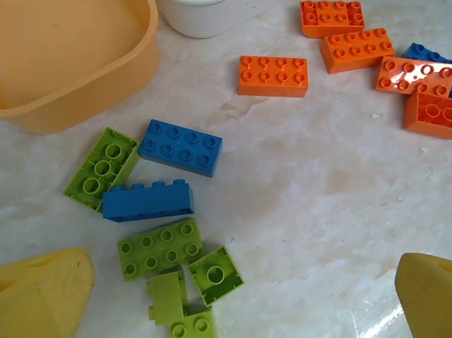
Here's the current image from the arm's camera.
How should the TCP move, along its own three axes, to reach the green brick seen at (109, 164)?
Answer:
Left by 109 millimetres; down by 42 millimetres; forward by 147 millimetres.
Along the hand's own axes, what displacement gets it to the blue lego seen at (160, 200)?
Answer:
Left by 63 millimetres; down by 58 millimetres; forward by 119 millimetres.
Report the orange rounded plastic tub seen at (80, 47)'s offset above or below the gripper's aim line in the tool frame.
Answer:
Up by 37 millimetres.
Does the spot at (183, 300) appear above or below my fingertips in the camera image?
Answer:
Below.
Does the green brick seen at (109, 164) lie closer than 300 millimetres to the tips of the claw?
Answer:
Yes.
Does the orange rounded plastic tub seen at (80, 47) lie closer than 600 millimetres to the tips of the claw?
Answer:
Yes.
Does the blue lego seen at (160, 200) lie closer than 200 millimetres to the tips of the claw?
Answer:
Yes.
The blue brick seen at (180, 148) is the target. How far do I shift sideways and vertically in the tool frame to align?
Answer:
Left by 54 millimetres; down by 34 millimetres.
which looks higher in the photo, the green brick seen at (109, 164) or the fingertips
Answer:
The green brick seen at (109, 164).
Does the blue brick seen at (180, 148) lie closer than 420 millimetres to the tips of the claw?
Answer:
Yes.
